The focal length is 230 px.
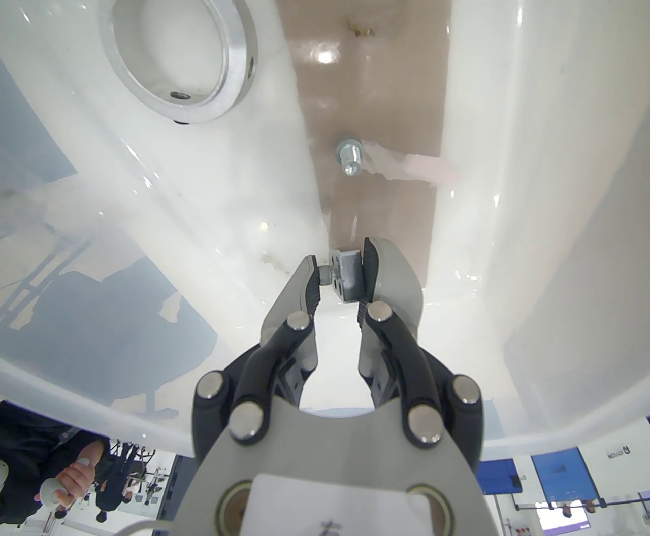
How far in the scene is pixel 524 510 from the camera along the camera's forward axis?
2712mm

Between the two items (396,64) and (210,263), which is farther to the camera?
(210,263)

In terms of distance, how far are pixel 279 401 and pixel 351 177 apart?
0.333 ft

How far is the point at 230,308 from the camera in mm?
189

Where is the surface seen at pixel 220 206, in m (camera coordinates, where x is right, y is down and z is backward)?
(-0.070, -0.025, -0.127)

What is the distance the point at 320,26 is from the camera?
0.08 m

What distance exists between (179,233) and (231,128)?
0.248 ft

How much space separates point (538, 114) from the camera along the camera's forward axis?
105mm

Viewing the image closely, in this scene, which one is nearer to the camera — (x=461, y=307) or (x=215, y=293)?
(x=215, y=293)

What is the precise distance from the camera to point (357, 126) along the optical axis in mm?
104

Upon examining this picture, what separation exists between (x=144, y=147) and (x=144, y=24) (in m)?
0.05

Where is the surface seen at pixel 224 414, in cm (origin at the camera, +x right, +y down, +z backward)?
(-3.4, 4.6, -6.3)

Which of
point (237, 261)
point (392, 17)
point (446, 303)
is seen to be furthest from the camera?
point (446, 303)

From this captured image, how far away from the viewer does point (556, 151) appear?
0.382 feet

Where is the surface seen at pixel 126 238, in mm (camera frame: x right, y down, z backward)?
(-130, -7, -135)

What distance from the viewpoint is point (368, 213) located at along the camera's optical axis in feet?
0.45

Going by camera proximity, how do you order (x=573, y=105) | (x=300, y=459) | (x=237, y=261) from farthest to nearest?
(x=237, y=261) > (x=573, y=105) > (x=300, y=459)

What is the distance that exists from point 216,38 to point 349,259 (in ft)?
0.33

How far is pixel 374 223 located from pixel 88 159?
144 mm

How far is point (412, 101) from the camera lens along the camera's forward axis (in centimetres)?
9.9

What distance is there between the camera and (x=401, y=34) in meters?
0.08

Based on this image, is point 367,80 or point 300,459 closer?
point 300,459

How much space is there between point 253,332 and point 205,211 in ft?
0.44
